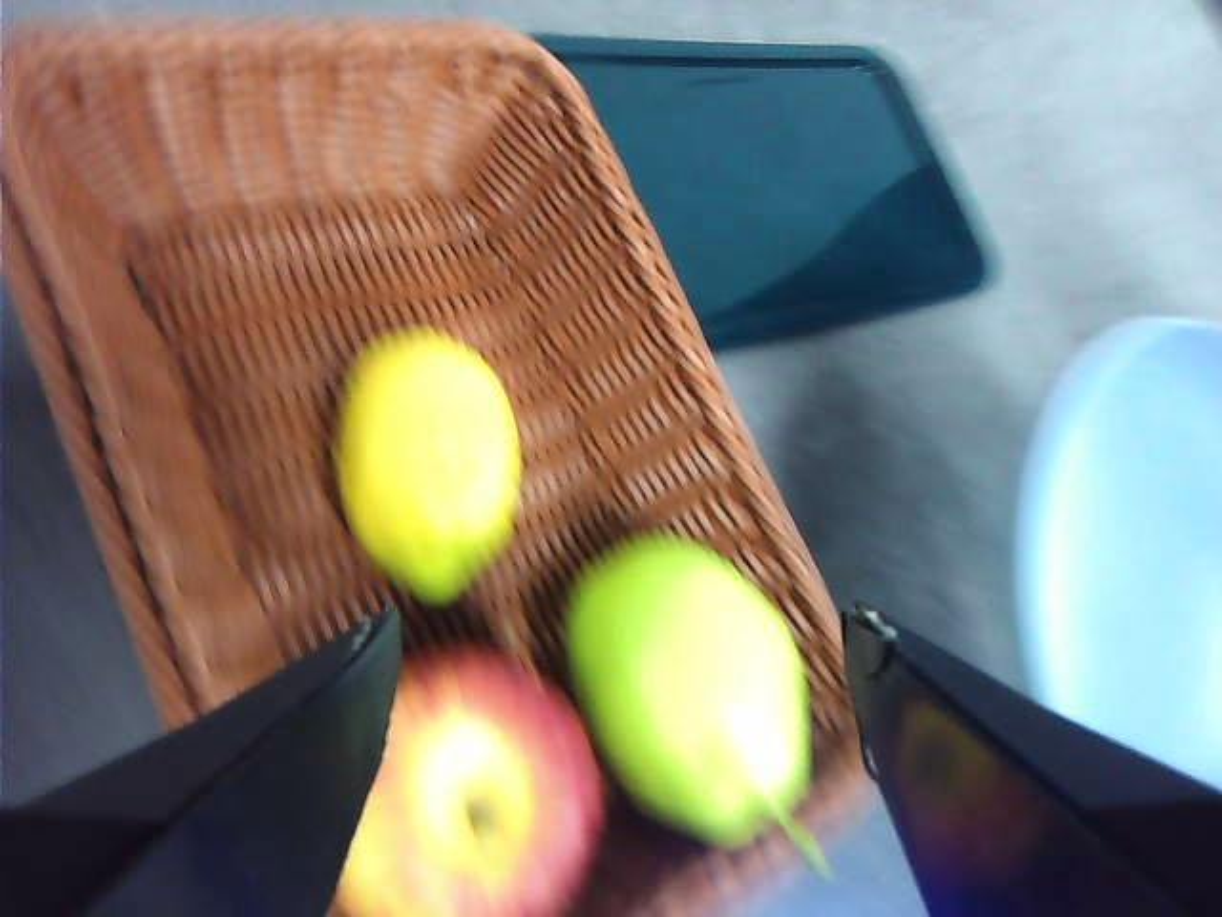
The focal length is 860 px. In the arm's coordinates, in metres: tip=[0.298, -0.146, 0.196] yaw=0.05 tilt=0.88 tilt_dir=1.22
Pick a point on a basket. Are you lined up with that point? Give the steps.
Basket: at (212, 213)
Spot straight below the gripper: (386, 773)
Error right in the picture ~ -0.082 m
Error up in the picture ~ 0.179 m
Picture right, in the arm's axes = (cos(yaw), sin(yaw)) = (cos(0.05), sin(0.05)) = (0.999, 0.050)
Picture up, in the arm's axes = (-sin(yaw), cos(yaw)) = (-0.050, 0.999)
Move = error right * picture right + error up * picture up = -0.082 * (0.999, 0.050) + 0.179 * (-0.050, 0.999) = (-0.091, 0.175) m
Target = tip + move = (0.298, -0.146) + (-0.091, 0.175) = (0.207, 0.029) m
Distance to move = sqrt((-0.091)**2 + 0.175**2) = 0.197 m
Lined up (within 0.02 m)? 0.197 >= 0.02, so no
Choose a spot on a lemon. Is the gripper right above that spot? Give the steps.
Lemon: at (430, 461)
Spot straight below the gripper: (386, 773)
Error right in the picture ~ -0.008 m, after correcting for the viewing angle (in raw pixels, the point is right of the landing spot)
Error up in the picture ~ 0.081 m
Picture right, in the arm's axes = (cos(yaw), sin(yaw)) = (cos(0.05), sin(0.05)) = (0.999, 0.050)
Picture up, in the arm's axes = (-sin(yaw), cos(yaw)) = (-0.050, 0.999)
Move = error right * picture right + error up * picture up = -0.008 * (0.999, 0.050) + 0.081 * (-0.050, 0.999) = (-0.012, 0.081) m
Target = tip + move = (0.298, -0.146) + (-0.012, 0.081) = (0.286, -0.065) m
Distance to move = sqrt((-0.012)**2 + 0.081**2) = 0.082 m
Lined up (within 0.02 m)? 0.082 >= 0.02, so no
